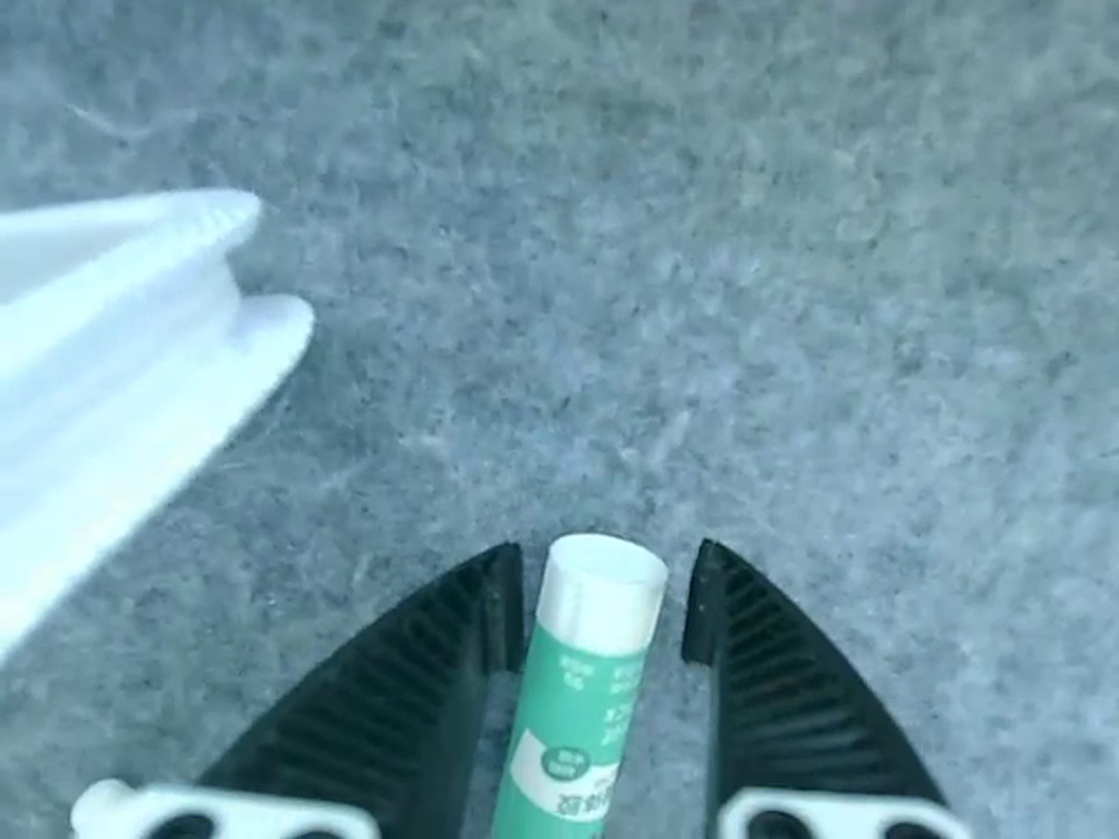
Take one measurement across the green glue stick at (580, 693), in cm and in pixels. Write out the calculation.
Physical span ~ 1.9 cm
Edges: (522, 681), (633, 704)
Span in pixels = sqrt((633 - 522)**2 + (704 - 681)**2) = 113 px
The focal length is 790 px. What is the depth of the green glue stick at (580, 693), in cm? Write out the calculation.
Distance from the camera = focal length * physical span / span in pixels = 790 * 1.9 / 113 = 13.3 cm
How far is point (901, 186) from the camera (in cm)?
12.1
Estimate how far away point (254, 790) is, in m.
0.077
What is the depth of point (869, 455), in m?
0.131
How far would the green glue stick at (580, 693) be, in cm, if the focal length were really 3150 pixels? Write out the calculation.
Distance from the camera = focal length * physical span / span in pixels = 3150 * 1.9 / 113 = 53.0 cm
